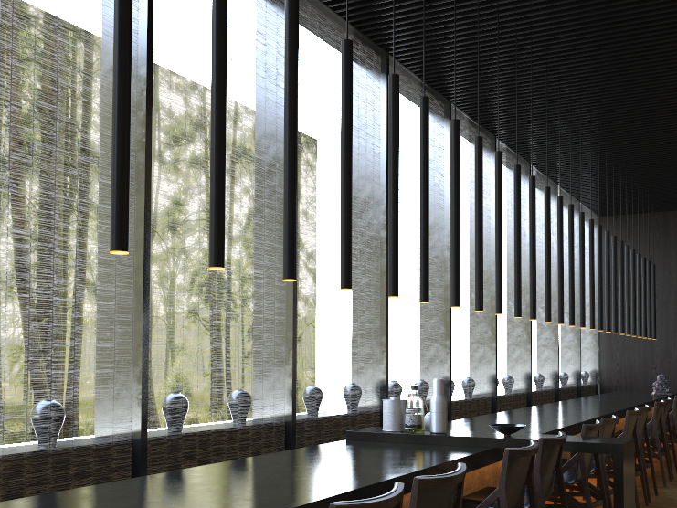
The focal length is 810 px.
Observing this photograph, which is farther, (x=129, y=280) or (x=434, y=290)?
(x=434, y=290)

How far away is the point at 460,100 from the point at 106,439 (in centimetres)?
562

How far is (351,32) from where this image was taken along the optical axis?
6.87 meters

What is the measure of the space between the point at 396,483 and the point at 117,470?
2211 millimetres

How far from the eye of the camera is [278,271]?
572 centimetres

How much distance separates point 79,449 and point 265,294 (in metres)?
2.08

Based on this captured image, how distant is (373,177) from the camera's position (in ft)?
23.3

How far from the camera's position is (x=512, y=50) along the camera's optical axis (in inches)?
285

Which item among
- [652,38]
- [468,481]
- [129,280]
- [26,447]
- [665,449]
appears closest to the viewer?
[26,447]

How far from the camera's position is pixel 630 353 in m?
14.5

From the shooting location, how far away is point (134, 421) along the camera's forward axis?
4.39 meters

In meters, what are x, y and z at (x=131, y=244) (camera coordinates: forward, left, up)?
(4.49, 1.13, 0.05)

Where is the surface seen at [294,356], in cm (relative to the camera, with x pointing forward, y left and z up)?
(572, 31, -73)

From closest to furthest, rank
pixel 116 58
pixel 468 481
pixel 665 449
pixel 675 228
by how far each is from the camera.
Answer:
pixel 116 58 → pixel 468 481 → pixel 665 449 → pixel 675 228

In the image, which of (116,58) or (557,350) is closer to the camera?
(116,58)

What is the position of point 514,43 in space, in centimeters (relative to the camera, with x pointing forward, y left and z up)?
(703, -151, 179)

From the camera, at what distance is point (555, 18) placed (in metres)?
6.55

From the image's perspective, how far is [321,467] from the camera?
154 inches

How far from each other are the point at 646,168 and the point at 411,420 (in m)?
7.76

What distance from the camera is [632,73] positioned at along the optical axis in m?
7.72

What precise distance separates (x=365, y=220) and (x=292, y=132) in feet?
11.9

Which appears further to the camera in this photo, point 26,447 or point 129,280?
point 129,280

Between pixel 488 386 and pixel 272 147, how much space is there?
4863mm
